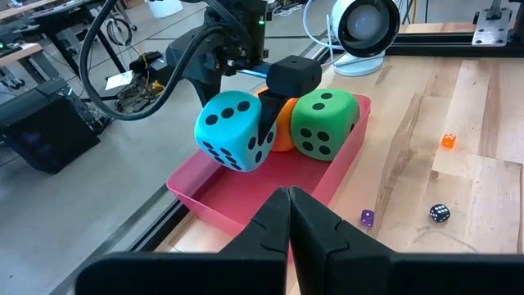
A mislabeled point sits on the green die at pixel (326, 111) although it was supposed to mark the orange die at pixel (450, 138). Is the mistake an offset to the right or left?
[A] right
[B] left
B
If the green die at pixel (326, 111) were spun around to face directly toward the teal die at pixel (226, 125), which side of the picture would it be facing, right or left?
[A] right
[B] left
B
Moving the orange die at pixel (450, 138) only sideways to close the gap with the teal die at pixel (226, 125), does it go right or left?
[A] left
[B] right
A
